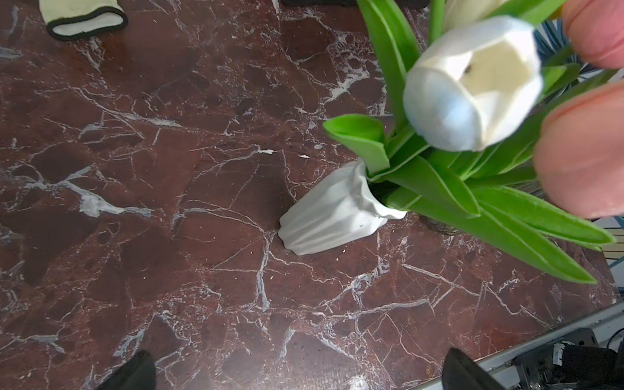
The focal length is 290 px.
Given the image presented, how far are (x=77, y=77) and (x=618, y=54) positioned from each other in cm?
43.0

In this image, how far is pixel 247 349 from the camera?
309mm

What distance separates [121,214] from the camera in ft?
0.967

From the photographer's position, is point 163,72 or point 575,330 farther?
point 575,330

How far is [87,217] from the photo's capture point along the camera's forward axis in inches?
11.09

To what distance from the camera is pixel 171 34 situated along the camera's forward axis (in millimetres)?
373

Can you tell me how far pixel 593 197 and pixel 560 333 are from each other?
22.95 inches

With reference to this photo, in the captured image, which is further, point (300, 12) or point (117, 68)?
point (300, 12)

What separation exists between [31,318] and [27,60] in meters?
0.250

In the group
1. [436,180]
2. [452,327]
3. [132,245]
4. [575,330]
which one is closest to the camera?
[436,180]

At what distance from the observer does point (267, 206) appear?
0.363 metres

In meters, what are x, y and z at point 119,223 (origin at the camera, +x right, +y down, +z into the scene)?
(-0.200, 0.028, 0.292)

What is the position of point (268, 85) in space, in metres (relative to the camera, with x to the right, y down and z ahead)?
(-0.064, -0.145, 0.413)

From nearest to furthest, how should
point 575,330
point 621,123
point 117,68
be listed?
point 621,123 → point 117,68 → point 575,330

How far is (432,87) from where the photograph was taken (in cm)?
7.7

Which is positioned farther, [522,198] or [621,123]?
[522,198]

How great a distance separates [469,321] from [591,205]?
414 millimetres

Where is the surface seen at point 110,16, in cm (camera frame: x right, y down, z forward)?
(-21.8, -18.0, 30.4)

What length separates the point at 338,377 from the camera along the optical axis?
341mm

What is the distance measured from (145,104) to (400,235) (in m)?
0.374

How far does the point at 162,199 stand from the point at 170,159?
0.046 m

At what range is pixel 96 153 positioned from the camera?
0.300 meters

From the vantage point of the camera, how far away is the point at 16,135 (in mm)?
276
